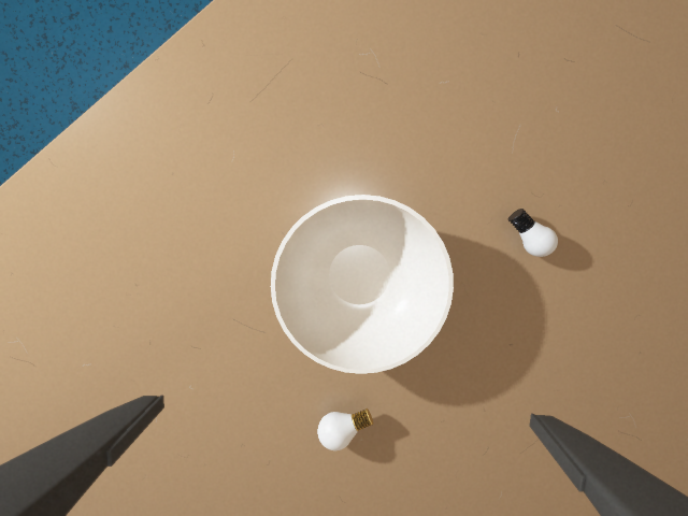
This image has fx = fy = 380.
- what depth is the surface at (323, 473) at
Answer in mm. Format: JSON
- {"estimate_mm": 331}
- Can you estimate how far the bowl located at (361, 284) is from the bulb located at (342, 428)? Answer in mm. Format: JSON
- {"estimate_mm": 115}
- How far apart are the surface at (133, 301) and the surface at (567, 313) in real space, point to point? Answer in mm. Format: JSON
- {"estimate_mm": 356}
- Is it more than 100 mm from the camera to the bulb located at (342, 428)? Format: JSON
- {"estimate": true}
- Depth to the bowl located at (361, 284), please. Answer in mm. Format: JSON
- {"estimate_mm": 302}
- The surface at (67, 148) is less than 500 mm from camera, true? Format: JSON
- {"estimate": true}
